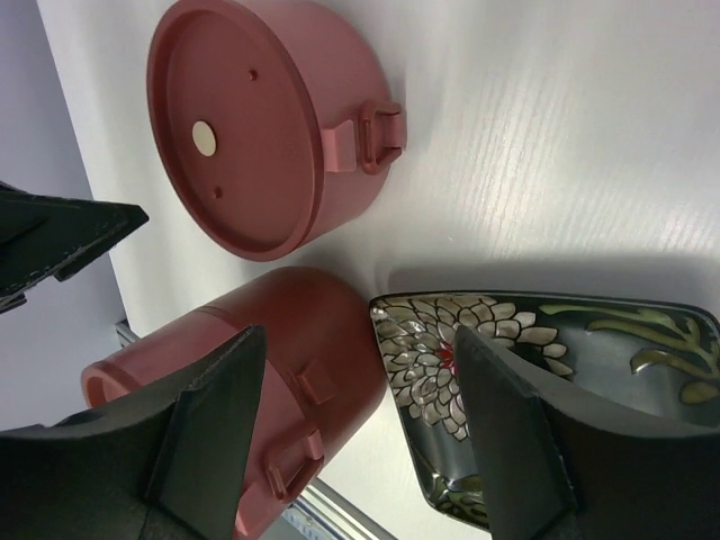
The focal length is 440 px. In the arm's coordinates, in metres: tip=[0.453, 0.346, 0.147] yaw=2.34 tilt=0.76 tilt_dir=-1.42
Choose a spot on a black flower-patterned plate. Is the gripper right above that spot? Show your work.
Black flower-patterned plate: pixel (641, 359)
Going straight down, the gripper lands at: (506, 225)
Offset right in the image: about 0.080 m
Offset up in the image: about -0.044 m
Image right, in the arm's axes = (cos(yaw), sin(yaw)) = (cos(2.34), sin(2.34)) = (-0.696, 0.718)
Image up, in the arm's axes = (-sin(yaw), cos(yaw)) = (-0.718, -0.696)
Move = offset right * image right + offset up * image up = 0.080 * (-0.696, 0.718) + (-0.044) * (-0.718, -0.696) = (-0.024, 0.088) m
New position = tip + move = (0.453, 0.346) + (-0.024, 0.088) = (0.429, 0.434) m
Length of the move = sqrt((-0.024)^2 + 0.088^2) = 0.091 m
Lined up (within 0.02 m)? 0.091 >= 0.02, so no
